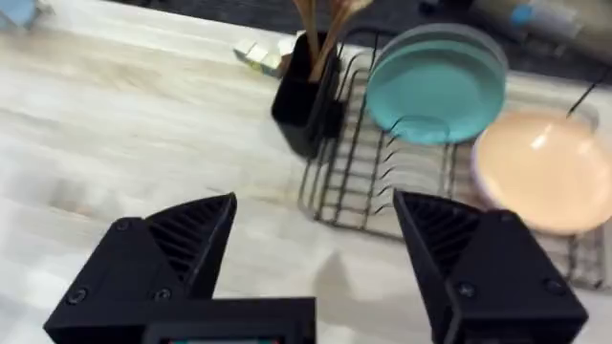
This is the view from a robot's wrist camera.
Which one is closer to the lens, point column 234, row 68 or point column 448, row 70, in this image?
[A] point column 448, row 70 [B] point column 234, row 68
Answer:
[A] point column 448, row 70
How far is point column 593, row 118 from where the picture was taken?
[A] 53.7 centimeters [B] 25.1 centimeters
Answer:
[A] 53.7 centimeters
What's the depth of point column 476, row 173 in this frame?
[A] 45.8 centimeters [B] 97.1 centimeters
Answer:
[A] 45.8 centimeters
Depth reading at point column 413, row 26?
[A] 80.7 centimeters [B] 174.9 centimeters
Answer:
[B] 174.9 centimeters
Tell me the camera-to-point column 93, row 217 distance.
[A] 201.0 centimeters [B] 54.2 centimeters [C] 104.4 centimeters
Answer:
[B] 54.2 centimeters
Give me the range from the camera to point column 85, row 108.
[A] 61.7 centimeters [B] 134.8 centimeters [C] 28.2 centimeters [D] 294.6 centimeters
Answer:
[A] 61.7 centimeters
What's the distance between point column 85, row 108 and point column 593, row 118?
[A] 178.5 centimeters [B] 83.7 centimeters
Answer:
[B] 83.7 centimeters
